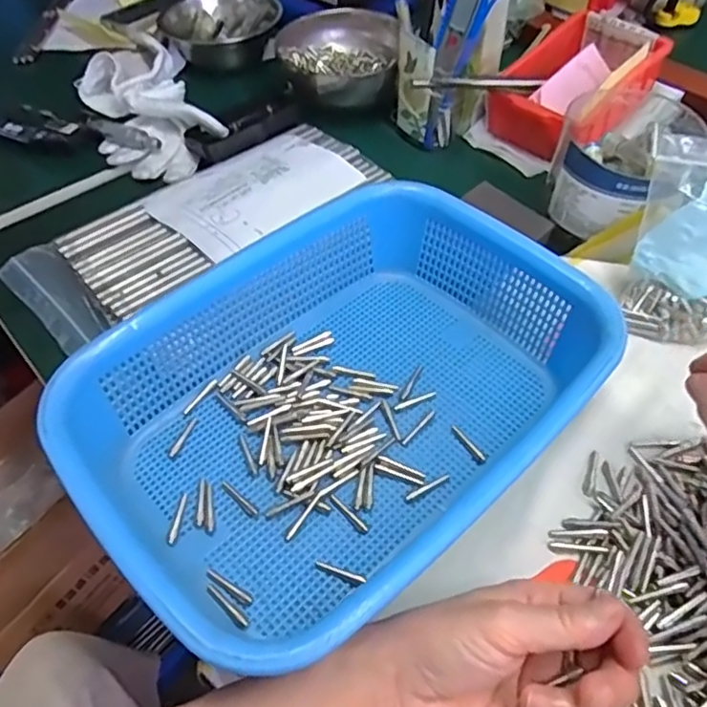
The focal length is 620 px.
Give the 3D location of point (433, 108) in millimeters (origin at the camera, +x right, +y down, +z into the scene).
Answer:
(70, -216, 545)

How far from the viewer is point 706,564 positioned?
1.009ft

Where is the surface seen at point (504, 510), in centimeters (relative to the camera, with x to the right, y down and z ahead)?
(8.4, 8.7, 34.4)

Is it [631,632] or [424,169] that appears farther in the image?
[424,169]

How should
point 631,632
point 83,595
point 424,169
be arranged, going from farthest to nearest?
point 83,595 > point 424,169 > point 631,632

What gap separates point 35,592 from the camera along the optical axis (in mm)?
708

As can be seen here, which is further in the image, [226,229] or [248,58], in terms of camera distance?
[248,58]

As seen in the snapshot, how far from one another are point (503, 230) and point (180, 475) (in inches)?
9.87

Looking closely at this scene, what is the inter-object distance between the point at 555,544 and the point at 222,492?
7.38 inches

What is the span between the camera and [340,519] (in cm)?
34.4

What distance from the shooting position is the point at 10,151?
0.581 metres

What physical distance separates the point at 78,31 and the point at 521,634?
0.856 meters

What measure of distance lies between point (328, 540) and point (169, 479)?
3.98 inches

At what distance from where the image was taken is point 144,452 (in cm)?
37.1

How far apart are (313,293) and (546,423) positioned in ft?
0.633

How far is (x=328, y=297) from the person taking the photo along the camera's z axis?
1.450 ft

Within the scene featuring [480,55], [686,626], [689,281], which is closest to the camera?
[686,626]

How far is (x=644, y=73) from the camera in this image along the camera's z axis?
534 millimetres

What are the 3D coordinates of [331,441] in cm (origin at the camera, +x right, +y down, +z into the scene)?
(-1.3, 5.3, 37.1)

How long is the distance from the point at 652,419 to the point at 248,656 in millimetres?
281

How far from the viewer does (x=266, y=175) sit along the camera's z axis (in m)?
0.506

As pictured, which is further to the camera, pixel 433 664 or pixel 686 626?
pixel 686 626

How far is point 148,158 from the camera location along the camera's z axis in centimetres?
55.7
